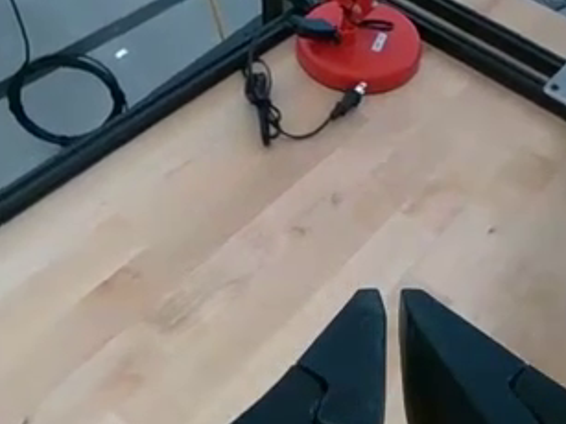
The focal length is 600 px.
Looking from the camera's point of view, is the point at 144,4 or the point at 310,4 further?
the point at 144,4

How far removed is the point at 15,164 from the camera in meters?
1.637

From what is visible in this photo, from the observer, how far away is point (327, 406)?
6.5 centimetres

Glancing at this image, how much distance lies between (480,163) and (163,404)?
386 millimetres

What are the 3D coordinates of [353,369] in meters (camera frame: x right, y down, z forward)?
(0.009, 0.019, 0.073)

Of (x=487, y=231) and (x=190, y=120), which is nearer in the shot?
(x=487, y=231)

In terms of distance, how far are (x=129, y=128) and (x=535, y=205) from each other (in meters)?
0.415

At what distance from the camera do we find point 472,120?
0.648 m

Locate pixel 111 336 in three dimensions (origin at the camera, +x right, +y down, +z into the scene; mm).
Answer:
(-137, 100, 495)

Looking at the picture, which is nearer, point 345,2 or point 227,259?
point 227,259

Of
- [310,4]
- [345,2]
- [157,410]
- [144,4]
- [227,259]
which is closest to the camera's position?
[157,410]

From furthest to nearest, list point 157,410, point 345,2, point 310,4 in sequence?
point 310,4
point 345,2
point 157,410

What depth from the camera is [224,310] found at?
0.511 m

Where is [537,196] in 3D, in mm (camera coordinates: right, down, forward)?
(259, -16, 586)

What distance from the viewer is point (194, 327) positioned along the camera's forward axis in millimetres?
501

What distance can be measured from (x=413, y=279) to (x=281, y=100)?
0.839 ft

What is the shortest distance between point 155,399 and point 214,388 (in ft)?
0.147

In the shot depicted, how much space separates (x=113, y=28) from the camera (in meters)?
1.976

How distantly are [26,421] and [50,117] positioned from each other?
139.8 centimetres

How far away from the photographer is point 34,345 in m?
0.491

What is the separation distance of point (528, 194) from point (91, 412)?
445 millimetres

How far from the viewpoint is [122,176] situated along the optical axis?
0.592m

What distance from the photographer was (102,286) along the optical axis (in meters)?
0.522
